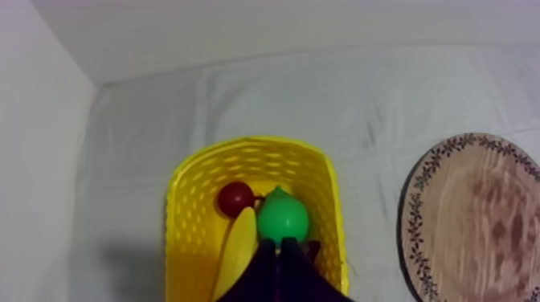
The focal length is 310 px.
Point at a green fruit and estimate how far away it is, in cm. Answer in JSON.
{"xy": [282, 220], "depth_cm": 36.3}
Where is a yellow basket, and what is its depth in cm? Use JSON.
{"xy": [268, 161], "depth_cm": 40.0}
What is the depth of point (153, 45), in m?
0.501
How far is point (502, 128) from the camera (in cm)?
43.5
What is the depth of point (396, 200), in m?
0.418
